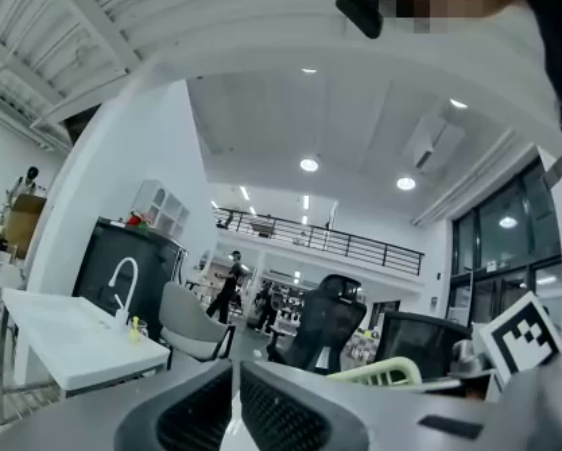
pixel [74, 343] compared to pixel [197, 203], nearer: Pixel [74, 343].
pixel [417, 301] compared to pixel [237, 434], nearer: Pixel [237, 434].
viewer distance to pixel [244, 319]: 5.22 m.
